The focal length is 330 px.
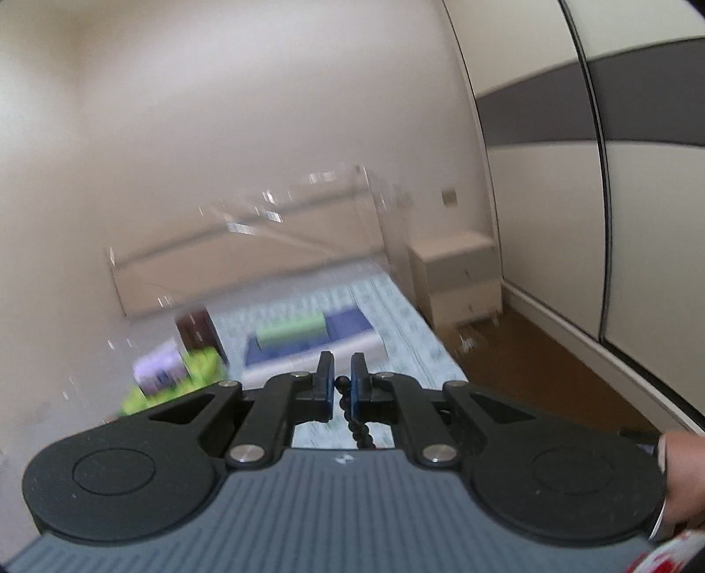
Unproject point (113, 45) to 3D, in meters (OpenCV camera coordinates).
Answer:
(-1.461, -1.484, 1.270)

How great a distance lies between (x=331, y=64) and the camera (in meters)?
1.465

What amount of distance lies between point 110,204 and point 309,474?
2.063 meters

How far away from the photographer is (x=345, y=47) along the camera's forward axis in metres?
1.442

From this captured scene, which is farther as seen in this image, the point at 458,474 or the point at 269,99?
the point at 269,99

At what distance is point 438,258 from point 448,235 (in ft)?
1.168

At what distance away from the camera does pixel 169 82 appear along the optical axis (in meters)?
1.395

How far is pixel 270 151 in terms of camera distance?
1.559m

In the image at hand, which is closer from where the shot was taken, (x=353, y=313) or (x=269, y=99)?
(x=353, y=313)

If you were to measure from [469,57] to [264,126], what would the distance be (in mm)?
1153

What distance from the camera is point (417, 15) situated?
1.405 m

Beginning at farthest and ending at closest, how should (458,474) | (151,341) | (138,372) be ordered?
1. (151,341)
2. (138,372)
3. (458,474)

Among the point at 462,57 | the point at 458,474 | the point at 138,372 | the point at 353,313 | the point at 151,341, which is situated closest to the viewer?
the point at 458,474

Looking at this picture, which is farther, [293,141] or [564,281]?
[293,141]

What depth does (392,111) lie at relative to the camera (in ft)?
5.113

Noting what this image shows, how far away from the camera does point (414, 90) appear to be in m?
1.532

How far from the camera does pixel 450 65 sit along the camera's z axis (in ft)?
4.906

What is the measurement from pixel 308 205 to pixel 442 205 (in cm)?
73.5

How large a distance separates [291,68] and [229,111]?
397mm

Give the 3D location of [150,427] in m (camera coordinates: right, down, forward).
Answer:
(-0.045, 0.035, 0.062)

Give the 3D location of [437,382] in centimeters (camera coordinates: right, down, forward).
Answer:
(19.1, 21.0, 63.2)

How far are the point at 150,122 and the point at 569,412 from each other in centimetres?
242.3

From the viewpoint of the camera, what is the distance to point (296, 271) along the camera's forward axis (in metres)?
1.659
